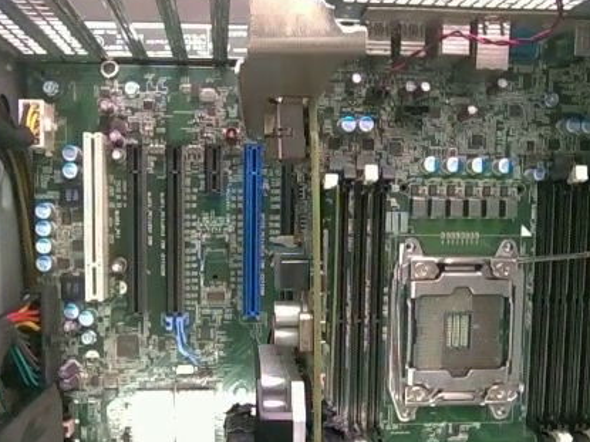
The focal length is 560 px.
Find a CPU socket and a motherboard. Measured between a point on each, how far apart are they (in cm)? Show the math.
CPU socket: pixel (454, 337), depth ~ 31.2 cm
Motherboard: pixel (467, 221), depth ~ 30.9 cm
Gap across the image ~ 6.5 cm
Depth gap = 31.2 - 30.9 = 0.3 cm
Straight-line distance = sqrt(gap across the image**2 + depth gap**2) = sqrt(6.5**2 + 0.3**2) = 6.5 cm
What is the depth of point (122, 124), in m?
0.294
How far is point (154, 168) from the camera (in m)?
0.297
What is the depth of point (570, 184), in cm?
29.9
